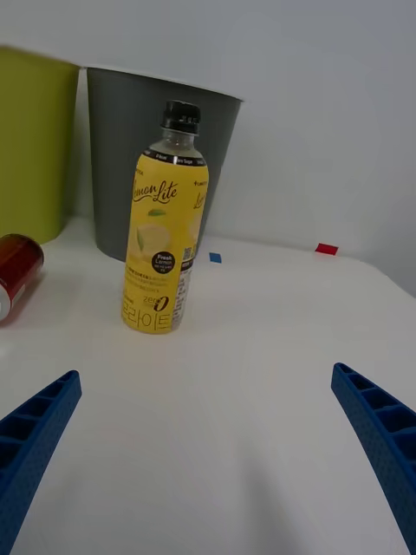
Q: Which is the closer of the two, the gray bin @ column 121, row 116 or the black bottle cap @ column 175, row 114?
A: black bottle cap
Q: Would you mind estimating how wide the black bottle cap @ column 175, row 114 is? Report lengths in millimeters. Roughly is fine. Number only.
A: 29
